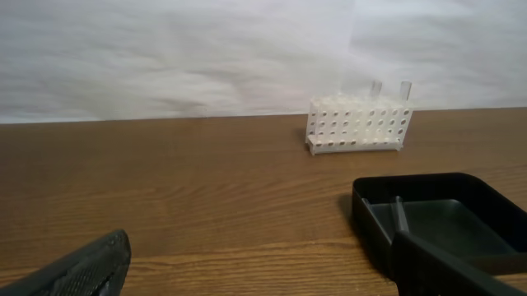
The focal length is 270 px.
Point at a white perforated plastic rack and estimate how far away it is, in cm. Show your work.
Position in the image: (356, 123)
Endpoints: (308, 119), (410, 114)
Apparent size = sqrt((410 - 308)**2 + (119 - 114)**2) = 102 px
Actual size ~ 18.6 cm
Depth = focal length * actual size / apparent size = 270 * 18.6 / 102 = 49.2 cm
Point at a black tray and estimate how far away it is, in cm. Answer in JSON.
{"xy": [464, 217], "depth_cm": 35.2}
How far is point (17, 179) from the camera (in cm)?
40.8
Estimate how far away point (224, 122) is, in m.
0.60
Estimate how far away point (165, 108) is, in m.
0.61
